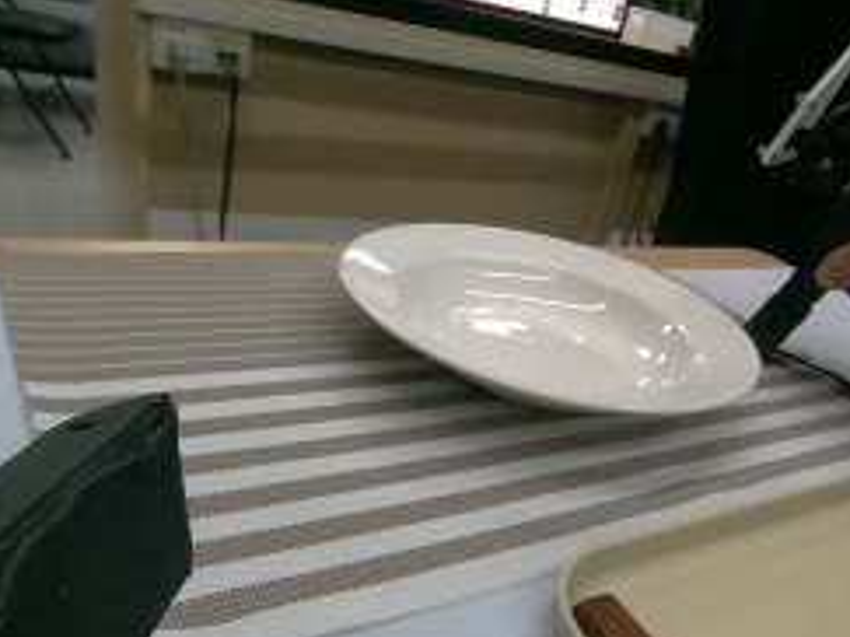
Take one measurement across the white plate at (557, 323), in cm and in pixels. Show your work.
Actual size ≈ 20.1 cm
Edge pixels: (342, 269), (756, 373)
Apparent size = sqrt((756 - 342)^2 + (373 - 269)^2) = 427 px
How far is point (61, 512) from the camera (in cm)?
6.6
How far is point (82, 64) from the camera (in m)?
3.00
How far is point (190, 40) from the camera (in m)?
1.37
